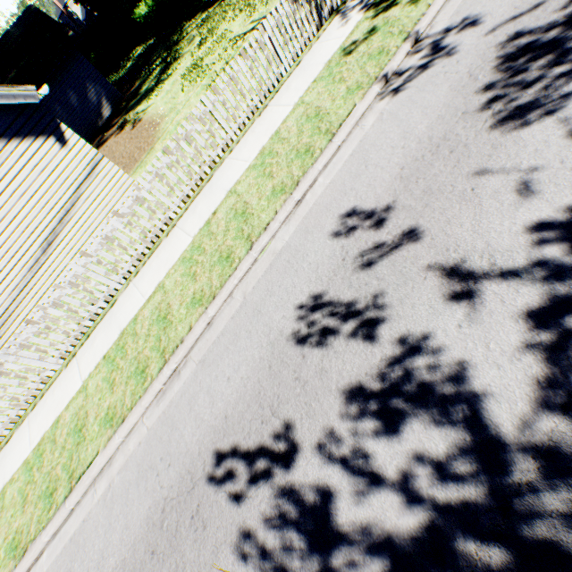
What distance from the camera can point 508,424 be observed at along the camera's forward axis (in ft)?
8.38

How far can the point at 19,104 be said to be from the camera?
7.03 m

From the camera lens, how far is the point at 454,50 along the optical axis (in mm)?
5043

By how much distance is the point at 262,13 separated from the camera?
39.0 ft

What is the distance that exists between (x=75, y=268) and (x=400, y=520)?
758cm

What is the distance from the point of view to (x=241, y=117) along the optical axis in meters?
7.68

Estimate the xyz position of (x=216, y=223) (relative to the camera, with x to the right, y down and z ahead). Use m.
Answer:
(-1.54, -1.38, 6.34)

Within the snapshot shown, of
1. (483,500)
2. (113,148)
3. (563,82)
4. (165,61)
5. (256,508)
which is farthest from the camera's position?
(165,61)

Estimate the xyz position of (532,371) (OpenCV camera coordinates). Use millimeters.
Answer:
(2262, 784, 2627)

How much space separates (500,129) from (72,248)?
10.8 metres

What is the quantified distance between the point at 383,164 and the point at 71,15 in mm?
98858

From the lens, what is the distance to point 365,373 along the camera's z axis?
3.39 m

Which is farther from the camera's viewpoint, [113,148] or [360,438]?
[113,148]

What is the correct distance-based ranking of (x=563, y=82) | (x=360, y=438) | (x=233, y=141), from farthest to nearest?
(x=233, y=141) → (x=563, y=82) → (x=360, y=438)

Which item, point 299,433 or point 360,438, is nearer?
point 360,438

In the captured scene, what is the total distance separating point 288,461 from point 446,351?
221cm

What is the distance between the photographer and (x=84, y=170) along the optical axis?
27.3 ft

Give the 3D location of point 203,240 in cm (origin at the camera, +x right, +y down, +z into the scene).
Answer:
(-182, -100, 631)

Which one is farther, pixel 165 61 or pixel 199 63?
pixel 165 61

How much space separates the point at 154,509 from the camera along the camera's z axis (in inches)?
160

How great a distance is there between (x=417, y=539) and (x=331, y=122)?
6.44 meters

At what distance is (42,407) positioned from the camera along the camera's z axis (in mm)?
6746

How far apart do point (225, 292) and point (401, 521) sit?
3.91 m
